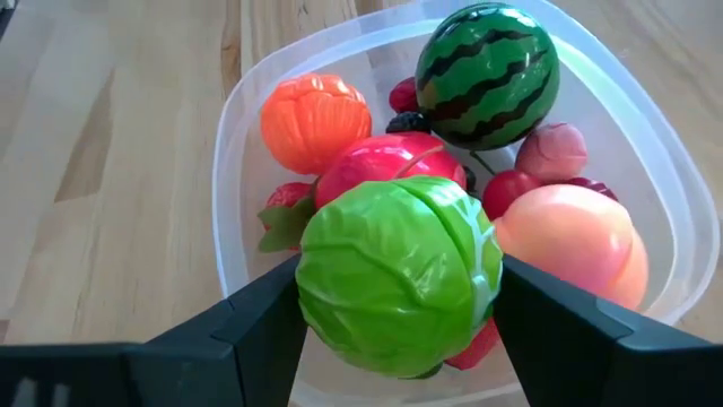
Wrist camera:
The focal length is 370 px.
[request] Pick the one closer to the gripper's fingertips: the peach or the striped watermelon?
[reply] peach
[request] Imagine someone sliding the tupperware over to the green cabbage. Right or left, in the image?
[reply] right
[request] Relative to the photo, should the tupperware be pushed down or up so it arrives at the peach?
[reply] down
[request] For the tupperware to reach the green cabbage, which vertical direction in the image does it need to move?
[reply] down
